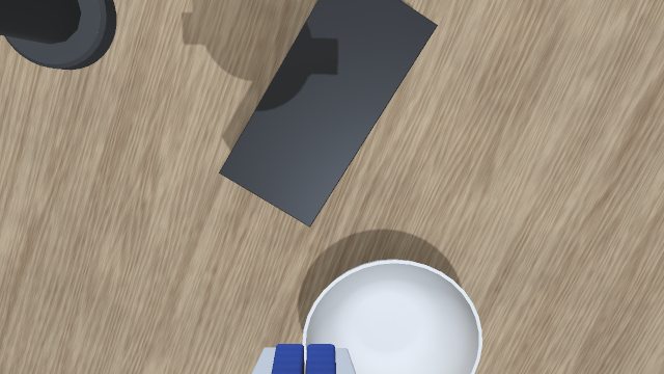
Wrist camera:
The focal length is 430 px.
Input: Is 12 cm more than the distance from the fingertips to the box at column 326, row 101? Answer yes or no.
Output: No.
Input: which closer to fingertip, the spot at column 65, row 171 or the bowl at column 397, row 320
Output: The bowl is closer.
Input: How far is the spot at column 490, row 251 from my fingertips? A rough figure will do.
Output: Approximately 32 cm.
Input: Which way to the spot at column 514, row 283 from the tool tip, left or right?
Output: Right, as far as I can tell.
